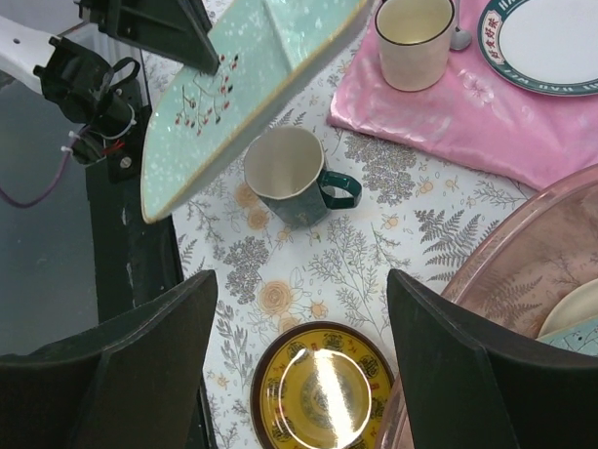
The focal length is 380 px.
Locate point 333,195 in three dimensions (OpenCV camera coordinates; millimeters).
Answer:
(39, -32, 436)

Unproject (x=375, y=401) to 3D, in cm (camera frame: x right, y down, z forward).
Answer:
(7.4, 17.3, 36.9)

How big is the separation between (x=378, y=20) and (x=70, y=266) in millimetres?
529

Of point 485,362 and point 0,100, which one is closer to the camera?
point 485,362

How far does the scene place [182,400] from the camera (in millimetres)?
109

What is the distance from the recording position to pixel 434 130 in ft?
1.482

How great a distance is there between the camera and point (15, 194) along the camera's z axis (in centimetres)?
63.8

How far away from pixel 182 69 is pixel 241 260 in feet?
0.789

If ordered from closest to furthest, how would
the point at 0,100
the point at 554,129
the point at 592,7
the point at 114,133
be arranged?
the point at 554,129
the point at 592,7
the point at 114,133
the point at 0,100

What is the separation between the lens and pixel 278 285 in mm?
454

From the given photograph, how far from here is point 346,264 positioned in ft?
1.447

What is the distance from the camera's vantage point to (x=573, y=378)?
45mm

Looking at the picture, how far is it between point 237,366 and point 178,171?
0.832ft

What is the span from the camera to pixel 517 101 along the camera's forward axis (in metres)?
0.445

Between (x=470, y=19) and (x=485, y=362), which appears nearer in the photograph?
(x=485, y=362)

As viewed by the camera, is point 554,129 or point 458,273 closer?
point 458,273

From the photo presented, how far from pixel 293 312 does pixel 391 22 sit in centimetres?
36.8

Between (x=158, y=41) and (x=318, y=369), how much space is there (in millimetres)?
334

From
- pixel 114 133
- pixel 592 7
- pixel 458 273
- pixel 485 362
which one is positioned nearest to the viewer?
pixel 485 362

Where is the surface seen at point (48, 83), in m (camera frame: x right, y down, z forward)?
(-0.314, -0.176, 0.482)

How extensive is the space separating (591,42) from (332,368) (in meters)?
0.484

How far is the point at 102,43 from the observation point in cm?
71.8

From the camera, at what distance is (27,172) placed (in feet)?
2.131
